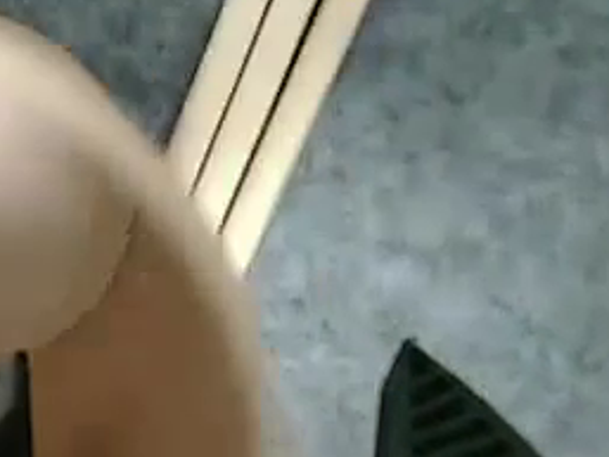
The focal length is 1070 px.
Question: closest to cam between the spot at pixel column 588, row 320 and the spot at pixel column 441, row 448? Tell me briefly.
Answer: The spot at pixel column 441, row 448 is in front.

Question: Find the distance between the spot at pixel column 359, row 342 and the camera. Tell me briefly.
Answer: That's 18.4 cm.

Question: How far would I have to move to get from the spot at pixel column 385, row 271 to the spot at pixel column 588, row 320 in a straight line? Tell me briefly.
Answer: 3.4 cm or so.

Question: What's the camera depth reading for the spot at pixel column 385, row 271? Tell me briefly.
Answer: Its depth is about 18.0 cm.

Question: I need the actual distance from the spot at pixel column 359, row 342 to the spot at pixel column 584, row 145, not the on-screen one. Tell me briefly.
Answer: The distance is about 4.7 cm.

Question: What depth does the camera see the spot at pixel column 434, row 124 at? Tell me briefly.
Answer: 17.3 cm.

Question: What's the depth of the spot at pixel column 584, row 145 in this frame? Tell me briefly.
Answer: About 17.7 cm from the camera.

